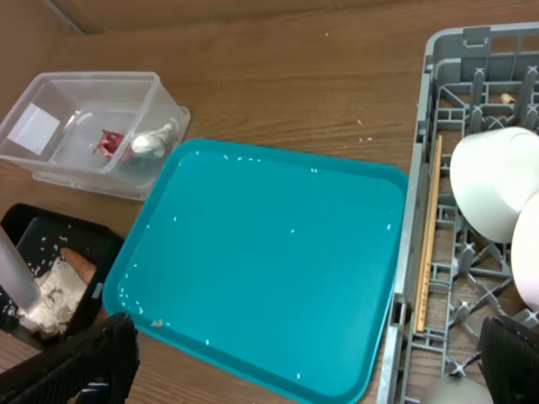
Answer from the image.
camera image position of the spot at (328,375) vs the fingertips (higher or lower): Lower
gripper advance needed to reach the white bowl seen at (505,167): 9.3 inches
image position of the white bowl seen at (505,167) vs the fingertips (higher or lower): Higher
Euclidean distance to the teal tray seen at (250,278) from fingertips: 16.0 inches
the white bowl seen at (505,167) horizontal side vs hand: Right
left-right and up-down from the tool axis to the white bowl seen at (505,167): Right: 6.9 inches, then down: 1.5 inches
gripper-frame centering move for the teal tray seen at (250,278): Left: 3.1 inches, then down: 8.9 inches
